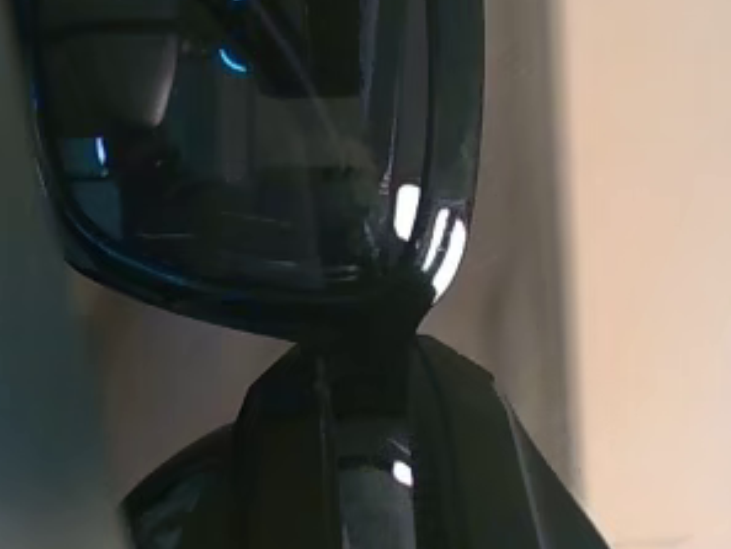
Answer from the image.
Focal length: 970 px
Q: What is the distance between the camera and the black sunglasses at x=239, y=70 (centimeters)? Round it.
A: 11 centimeters
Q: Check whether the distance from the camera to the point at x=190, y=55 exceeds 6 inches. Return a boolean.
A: false
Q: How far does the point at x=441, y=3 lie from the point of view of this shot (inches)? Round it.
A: 5 inches
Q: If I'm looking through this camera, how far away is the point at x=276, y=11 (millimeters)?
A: 113 millimeters
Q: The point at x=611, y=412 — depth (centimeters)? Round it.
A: 28 centimeters
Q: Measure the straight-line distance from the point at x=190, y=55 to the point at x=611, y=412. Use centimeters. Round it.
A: 20 centimeters
